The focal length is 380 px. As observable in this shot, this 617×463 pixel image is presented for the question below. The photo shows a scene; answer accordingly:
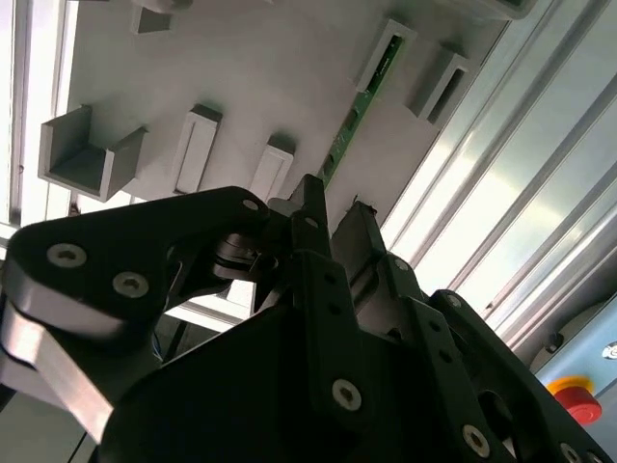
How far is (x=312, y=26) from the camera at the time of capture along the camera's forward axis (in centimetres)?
19.9

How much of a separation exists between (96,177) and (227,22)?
0.373 ft

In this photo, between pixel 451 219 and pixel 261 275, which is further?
pixel 451 219

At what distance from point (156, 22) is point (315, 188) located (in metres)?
0.12

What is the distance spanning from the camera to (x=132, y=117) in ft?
0.74

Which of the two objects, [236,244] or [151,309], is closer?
[151,309]

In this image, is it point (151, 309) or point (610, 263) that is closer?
point (151, 309)

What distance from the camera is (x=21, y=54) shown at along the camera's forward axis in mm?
219

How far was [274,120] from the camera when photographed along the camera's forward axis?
22.4cm

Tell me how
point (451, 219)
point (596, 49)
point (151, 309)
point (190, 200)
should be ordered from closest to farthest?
point (151, 309) → point (190, 200) → point (596, 49) → point (451, 219)

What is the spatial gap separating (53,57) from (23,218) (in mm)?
123

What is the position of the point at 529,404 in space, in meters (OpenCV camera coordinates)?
(0.053, 0.042, 0.089)

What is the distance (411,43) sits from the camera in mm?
181

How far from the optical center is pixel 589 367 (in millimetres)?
275

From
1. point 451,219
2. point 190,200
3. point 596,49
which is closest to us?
point 190,200

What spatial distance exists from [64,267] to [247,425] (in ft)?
0.14

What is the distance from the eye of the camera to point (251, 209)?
11.1 centimetres

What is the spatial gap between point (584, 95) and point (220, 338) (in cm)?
24.9

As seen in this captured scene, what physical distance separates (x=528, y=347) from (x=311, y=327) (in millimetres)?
319

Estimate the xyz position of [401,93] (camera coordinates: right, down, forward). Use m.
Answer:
(0.053, -0.076, 0.214)

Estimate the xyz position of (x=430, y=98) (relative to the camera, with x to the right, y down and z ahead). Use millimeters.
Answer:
(63, -66, 195)

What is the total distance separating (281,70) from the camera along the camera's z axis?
0.21 metres

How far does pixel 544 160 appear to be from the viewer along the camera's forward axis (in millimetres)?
239
